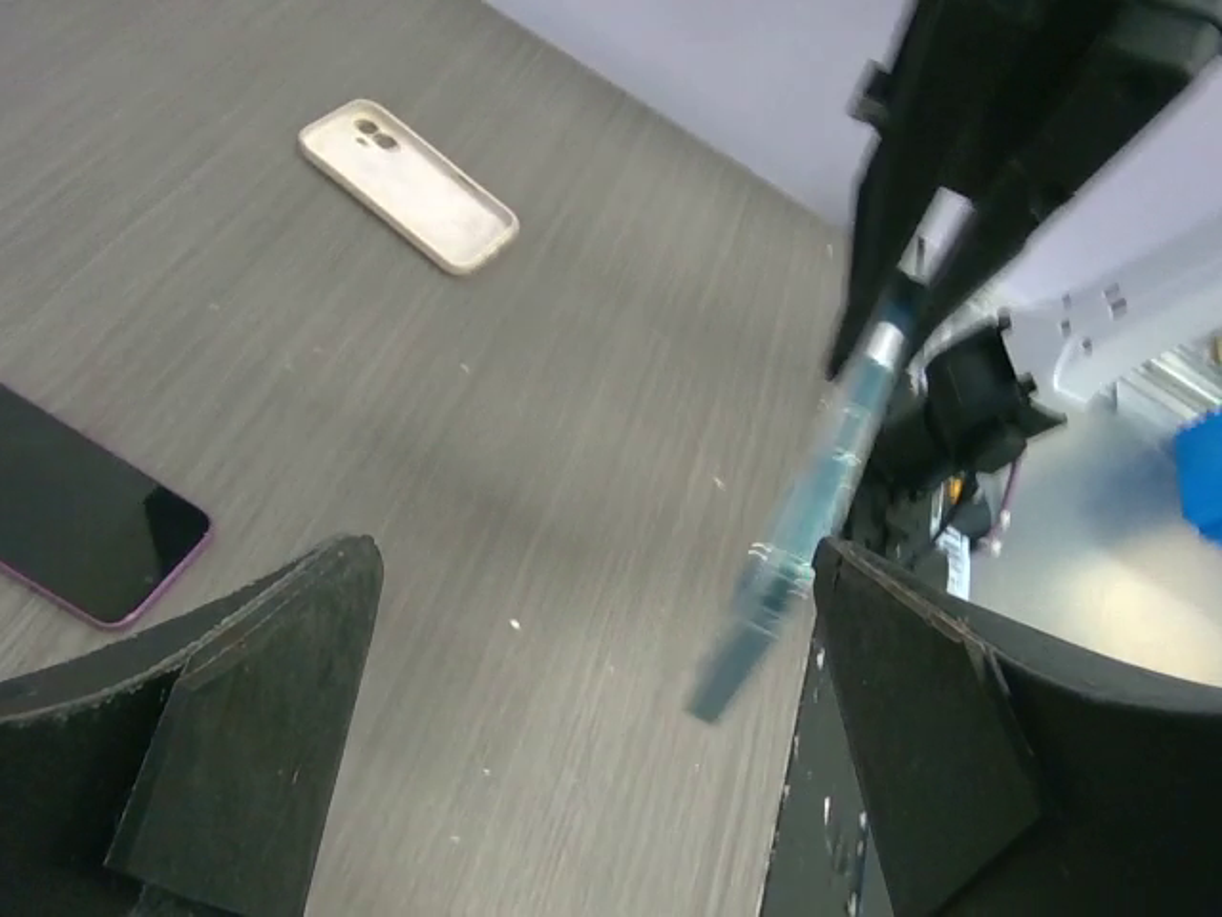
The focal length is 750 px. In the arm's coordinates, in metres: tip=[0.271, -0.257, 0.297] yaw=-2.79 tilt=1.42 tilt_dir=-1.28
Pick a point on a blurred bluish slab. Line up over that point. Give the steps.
Blurred bluish slab: at (812, 507)
Spot straight below the gripper: (404, 764)
Offset right in the image ≈ 0.050 m
Offset up in the image ≈ 0.017 m
Image right, in the arm's axes = (cos(yaw), sin(yaw)) = (cos(-2.79), sin(-2.79)) = (-0.939, -0.344)
Image up, in the arm's axes = (-sin(yaw), cos(yaw)) = (0.344, -0.939)
Move = offset right · image right + offset up · image up = 0.050 · (-0.939, -0.344) + 0.017 · (0.344, -0.939) = (-0.041, -0.033) m
Target = tip + move = (0.271, -0.257) + (-0.041, -0.033) = (0.230, -0.290) m
Distance to move = √((-0.041)² + (-0.033)²) = 0.053 m
Already lined up (within 0.02 m)? 0.053 ≥ 0.02, so no
